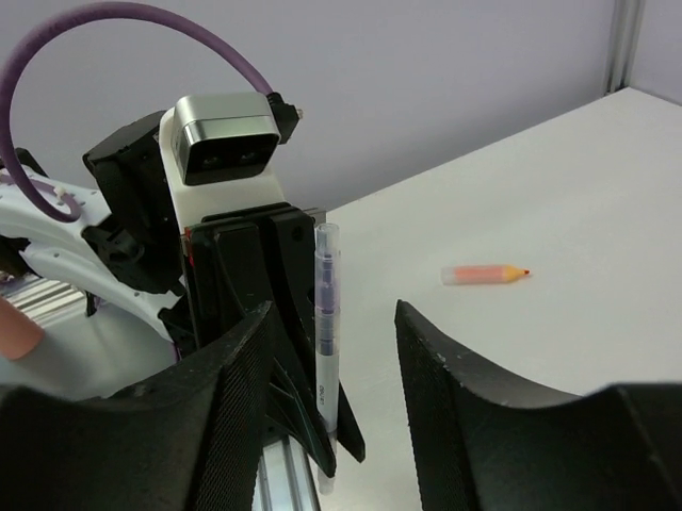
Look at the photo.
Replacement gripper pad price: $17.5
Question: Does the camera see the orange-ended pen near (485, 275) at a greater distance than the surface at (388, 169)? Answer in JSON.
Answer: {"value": false}

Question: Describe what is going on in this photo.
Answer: A robot arm with a black gripper holds a slim, clear and white pen-like object upright over a white table. A short orange pen or marker lies on the table, and the dark fingers of another gripper show at the bottom of the view. Behind the table is a plain pale wall.

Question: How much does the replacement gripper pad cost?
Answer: $17.5

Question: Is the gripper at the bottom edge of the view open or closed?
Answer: The gripper is open.

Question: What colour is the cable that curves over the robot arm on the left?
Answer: Purple

